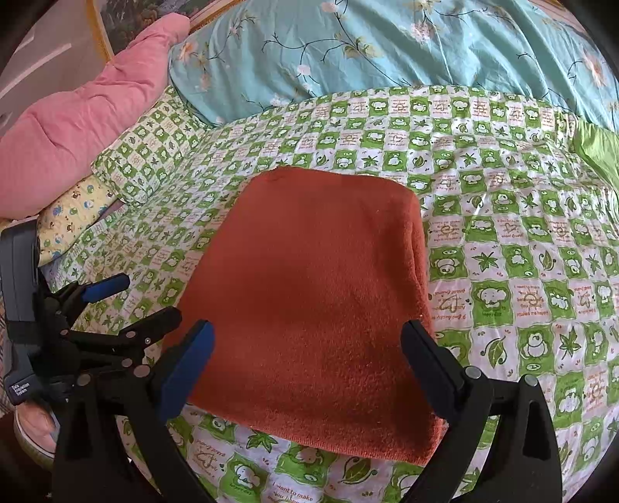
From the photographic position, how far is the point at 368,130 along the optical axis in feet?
1.199

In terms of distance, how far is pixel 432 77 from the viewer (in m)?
0.325

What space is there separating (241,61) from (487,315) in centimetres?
66.0

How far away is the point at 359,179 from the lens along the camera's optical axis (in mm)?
272

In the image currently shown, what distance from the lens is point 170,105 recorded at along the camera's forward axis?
525mm

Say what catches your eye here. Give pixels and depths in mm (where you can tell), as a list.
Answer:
- pink pillow (77,128)
- rust-orange garment (309,302): 176 mm

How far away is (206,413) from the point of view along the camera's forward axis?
164 mm

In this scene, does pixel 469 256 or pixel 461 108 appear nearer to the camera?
pixel 469 256

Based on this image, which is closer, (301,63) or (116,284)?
(116,284)

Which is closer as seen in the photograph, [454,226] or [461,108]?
[454,226]

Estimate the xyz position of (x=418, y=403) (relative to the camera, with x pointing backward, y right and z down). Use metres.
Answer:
(-0.103, 0.062, 0.083)

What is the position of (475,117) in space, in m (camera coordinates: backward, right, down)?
(-0.297, 0.306, -0.250)

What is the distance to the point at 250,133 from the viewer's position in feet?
1.675

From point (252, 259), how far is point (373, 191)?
0.146m

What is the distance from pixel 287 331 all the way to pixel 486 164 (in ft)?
1.148

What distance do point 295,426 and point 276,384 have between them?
0.107 feet

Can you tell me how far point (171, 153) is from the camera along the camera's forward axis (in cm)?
56.7

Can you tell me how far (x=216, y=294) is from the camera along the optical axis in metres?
0.200
